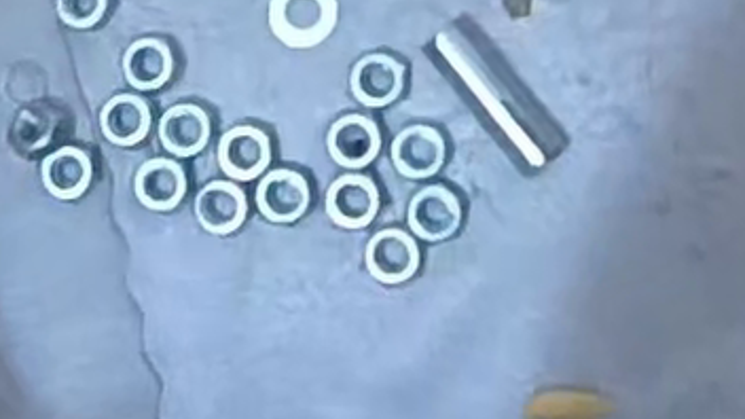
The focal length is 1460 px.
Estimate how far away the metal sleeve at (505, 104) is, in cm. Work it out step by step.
Endpoints: (442, 27), (553, 164)
Actual size ≈ 4.0 cm
Size in the image = sqrt((553 - 442)^2 + (164 - 27)^2) = 176 px
Distance = focal length * actual size / size in the image = 1460 * 4.0 / 176 = 33.2 cm
